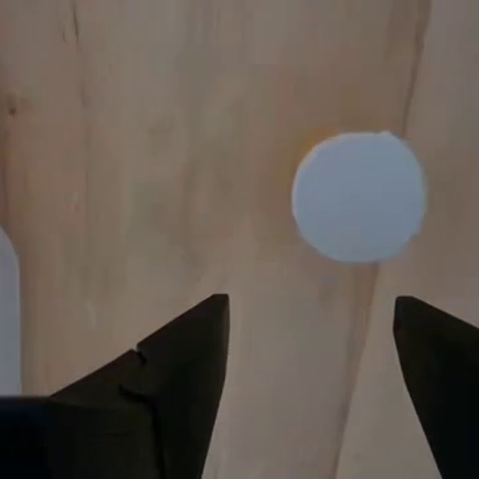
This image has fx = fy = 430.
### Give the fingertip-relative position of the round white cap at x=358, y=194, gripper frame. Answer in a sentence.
The move is 0.006 meters to the right, 0.035 meters up and 0.013 meters back.

